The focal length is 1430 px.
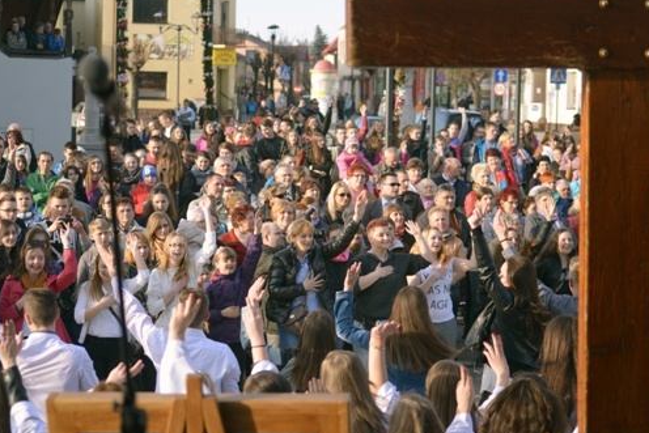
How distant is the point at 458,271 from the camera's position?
37.2ft

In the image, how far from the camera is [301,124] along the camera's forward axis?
31657mm

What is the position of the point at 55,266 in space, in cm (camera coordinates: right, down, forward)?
(-204, 38, 1091)

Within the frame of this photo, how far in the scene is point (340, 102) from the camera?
55.7 metres

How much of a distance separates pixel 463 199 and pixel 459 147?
7.94 m

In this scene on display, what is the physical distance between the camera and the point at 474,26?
3.64m

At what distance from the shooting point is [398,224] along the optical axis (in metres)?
12.3

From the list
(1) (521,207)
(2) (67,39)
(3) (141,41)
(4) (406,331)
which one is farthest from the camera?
(3) (141,41)

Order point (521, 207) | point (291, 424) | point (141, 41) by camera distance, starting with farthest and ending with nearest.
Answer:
point (141, 41) > point (521, 207) > point (291, 424)

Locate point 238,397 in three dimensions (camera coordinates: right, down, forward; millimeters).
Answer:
(-201, 424, 3373)

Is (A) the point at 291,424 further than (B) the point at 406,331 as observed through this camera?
No

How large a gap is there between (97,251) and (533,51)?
264 inches

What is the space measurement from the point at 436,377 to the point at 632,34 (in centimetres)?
321

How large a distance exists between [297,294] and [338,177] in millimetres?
8371

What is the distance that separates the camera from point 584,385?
146 inches

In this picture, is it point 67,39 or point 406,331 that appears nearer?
point 406,331

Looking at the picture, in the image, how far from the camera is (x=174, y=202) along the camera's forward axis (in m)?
14.6

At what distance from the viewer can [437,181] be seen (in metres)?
17.3

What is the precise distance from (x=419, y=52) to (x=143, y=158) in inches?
552

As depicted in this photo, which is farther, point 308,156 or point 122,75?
point 122,75

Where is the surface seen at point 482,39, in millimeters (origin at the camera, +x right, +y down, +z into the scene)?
(402, -450, 3650)

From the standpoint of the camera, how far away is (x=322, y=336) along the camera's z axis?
7.80 metres

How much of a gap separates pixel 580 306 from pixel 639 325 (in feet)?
0.51
